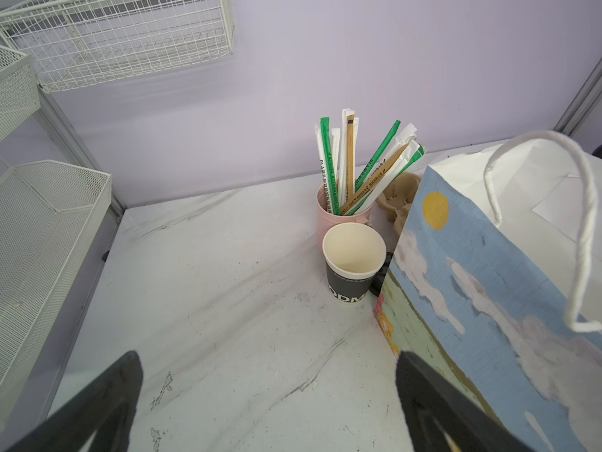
The gap from the gripper tips to the black paper cup at 354,247 is around 0.336 m.
The distance from the fingertips to the bag at 472,306 is 0.190 m.
